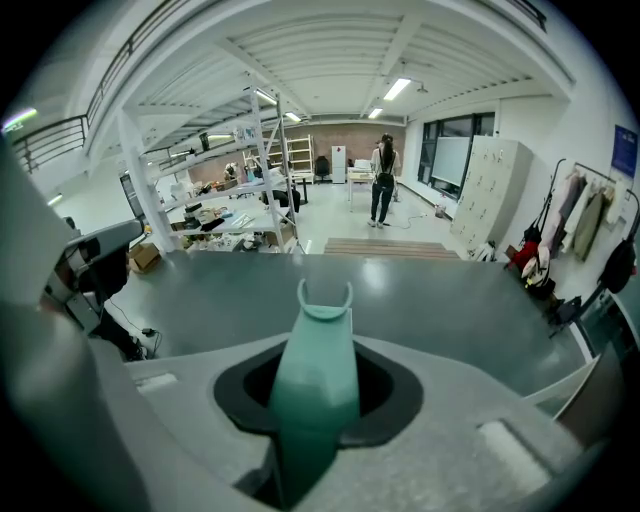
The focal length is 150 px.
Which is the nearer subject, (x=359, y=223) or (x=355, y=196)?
(x=359, y=223)

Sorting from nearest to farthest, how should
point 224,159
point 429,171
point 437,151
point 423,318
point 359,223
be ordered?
point 423,318 < point 359,223 < point 437,151 < point 429,171 < point 224,159

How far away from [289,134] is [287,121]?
55.7 cm

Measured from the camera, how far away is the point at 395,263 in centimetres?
140.1

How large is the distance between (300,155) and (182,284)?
249.64 inches

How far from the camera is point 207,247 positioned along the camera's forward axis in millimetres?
1990

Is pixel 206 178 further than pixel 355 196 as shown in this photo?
Yes

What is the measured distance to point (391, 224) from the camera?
2.807 m

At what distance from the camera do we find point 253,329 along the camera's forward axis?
92.7cm

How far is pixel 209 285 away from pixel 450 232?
3947 mm

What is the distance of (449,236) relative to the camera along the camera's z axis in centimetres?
236.5

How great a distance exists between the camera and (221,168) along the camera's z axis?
5.485 metres

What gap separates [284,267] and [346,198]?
3534 millimetres

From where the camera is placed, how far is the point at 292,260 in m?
1.527

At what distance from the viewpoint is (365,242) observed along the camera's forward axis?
206.3cm

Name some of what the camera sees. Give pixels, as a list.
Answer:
- teal handle (315, 369)

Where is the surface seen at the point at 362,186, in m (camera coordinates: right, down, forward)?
(1.592, -2.760, 5.458)

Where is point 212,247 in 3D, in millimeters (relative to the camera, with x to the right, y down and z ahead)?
(-1640, -152, 1994)
